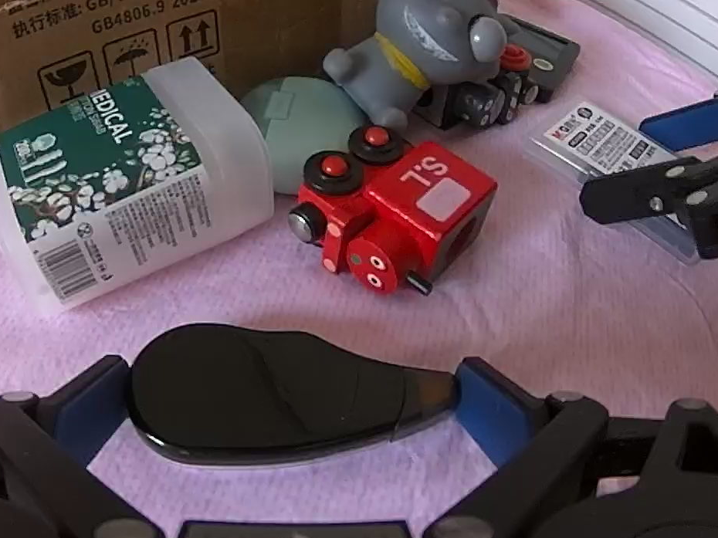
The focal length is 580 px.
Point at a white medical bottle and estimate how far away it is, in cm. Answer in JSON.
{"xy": [122, 181], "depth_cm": 15.4}
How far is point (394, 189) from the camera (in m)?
0.171
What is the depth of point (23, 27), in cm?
16.2
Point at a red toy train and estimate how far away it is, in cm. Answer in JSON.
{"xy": [394, 208], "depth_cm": 16.7}
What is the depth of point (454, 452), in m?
0.142
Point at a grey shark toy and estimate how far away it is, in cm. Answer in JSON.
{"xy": [417, 35], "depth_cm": 19.1}
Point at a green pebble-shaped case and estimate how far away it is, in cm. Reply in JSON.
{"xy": [300, 118], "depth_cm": 20.5}
